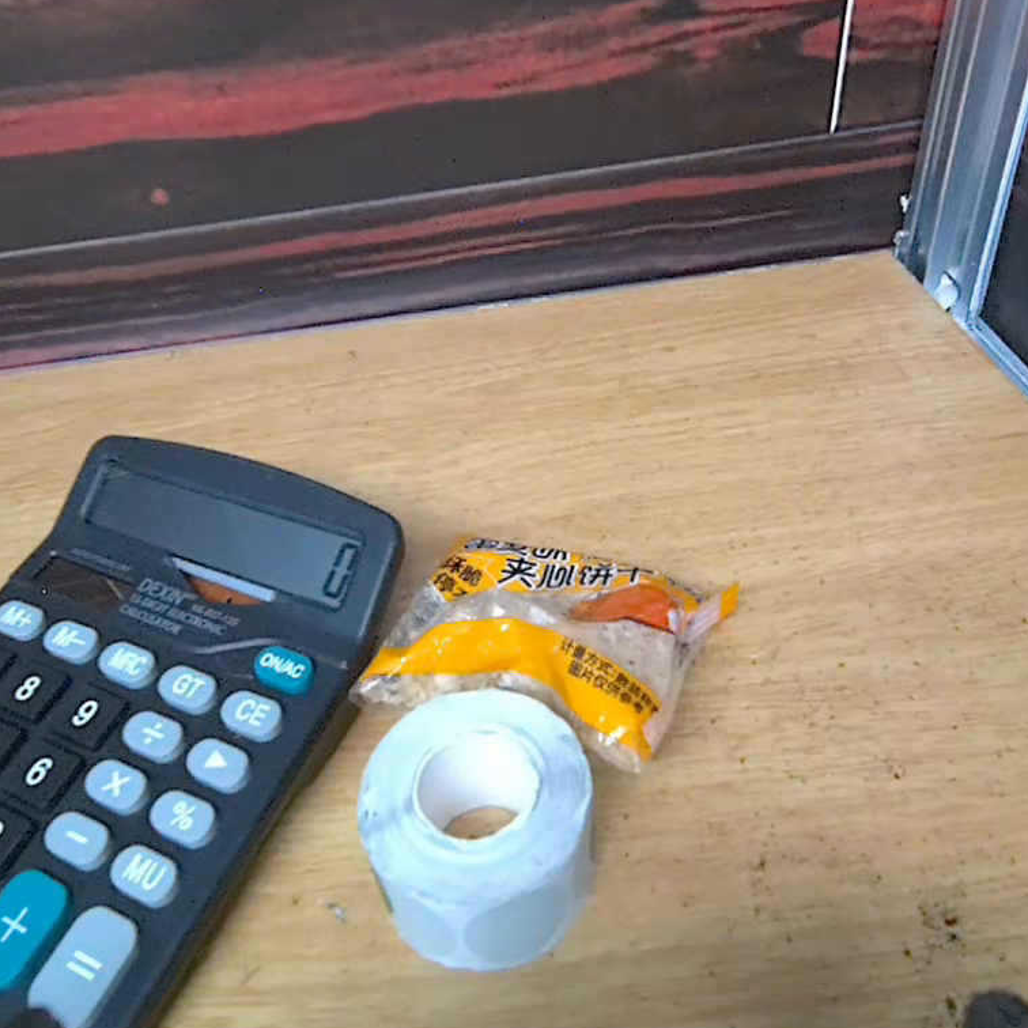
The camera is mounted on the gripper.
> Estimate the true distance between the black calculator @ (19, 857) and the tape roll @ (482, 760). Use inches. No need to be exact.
4 in
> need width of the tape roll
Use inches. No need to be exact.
2 in
